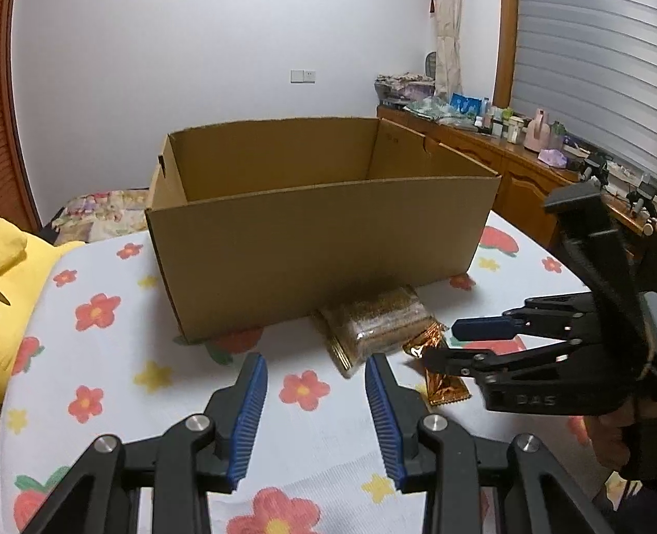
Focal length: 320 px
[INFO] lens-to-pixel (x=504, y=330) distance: 20.5 centimeters
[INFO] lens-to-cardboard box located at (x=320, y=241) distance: 22.7 centimeters
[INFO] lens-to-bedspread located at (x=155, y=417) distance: 18.0 centimeters
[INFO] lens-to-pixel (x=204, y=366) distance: 22.3 centimeters
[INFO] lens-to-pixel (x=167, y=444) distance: 6.2 centimeters
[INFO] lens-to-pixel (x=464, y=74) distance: 174.5 centimeters
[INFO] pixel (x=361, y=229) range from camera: 23.5 centimeters
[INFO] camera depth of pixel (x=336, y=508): 14.7 centimeters
